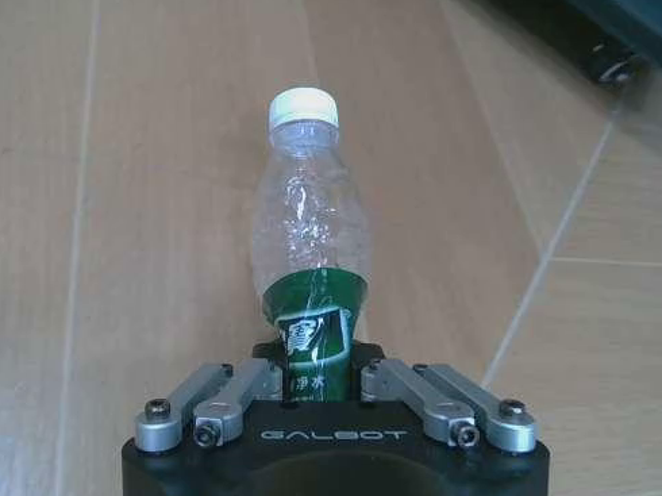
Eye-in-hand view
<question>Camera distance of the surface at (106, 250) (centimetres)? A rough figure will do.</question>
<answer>24 cm.</answer>
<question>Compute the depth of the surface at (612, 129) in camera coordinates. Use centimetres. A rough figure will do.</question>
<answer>43 cm.</answer>
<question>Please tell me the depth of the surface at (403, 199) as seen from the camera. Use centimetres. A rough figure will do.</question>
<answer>32 cm.</answer>
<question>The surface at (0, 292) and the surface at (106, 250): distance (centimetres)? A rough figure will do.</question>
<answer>5 cm.</answer>
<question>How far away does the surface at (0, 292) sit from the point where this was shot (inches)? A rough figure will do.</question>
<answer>8 in.</answer>
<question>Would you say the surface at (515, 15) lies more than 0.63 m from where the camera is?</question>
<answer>Nope.</answer>
